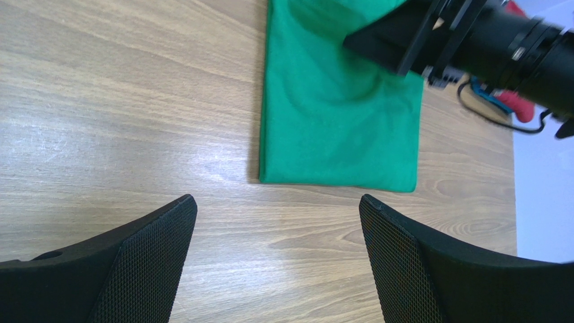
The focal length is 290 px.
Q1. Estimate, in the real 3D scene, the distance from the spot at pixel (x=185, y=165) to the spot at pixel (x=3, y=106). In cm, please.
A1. 10.9cm

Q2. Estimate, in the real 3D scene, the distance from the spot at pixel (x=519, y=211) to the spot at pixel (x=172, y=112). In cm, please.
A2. 78.3cm

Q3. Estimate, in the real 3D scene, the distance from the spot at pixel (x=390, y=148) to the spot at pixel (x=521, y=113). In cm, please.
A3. 47.3cm

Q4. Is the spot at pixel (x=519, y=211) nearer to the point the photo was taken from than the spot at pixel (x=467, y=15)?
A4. no

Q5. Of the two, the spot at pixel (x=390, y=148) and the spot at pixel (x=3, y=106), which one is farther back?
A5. the spot at pixel (x=390, y=148)

